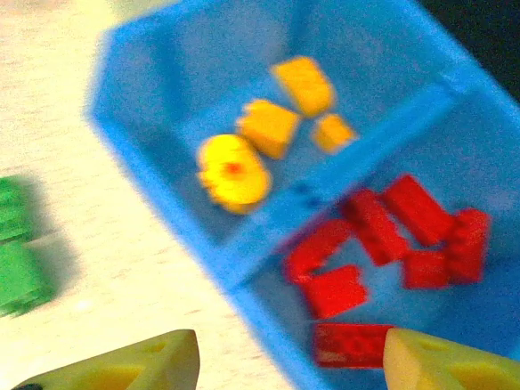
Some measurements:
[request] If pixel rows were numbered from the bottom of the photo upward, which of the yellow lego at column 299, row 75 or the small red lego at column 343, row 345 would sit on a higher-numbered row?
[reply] the yellow lego
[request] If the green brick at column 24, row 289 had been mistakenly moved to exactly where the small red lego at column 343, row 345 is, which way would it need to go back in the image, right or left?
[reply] left
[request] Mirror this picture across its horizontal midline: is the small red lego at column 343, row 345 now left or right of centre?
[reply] right
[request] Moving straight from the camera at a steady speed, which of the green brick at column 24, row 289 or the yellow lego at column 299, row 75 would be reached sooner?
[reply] the green brick
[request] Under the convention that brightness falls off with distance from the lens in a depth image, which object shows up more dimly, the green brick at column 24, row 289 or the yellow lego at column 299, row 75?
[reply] the yellow lego
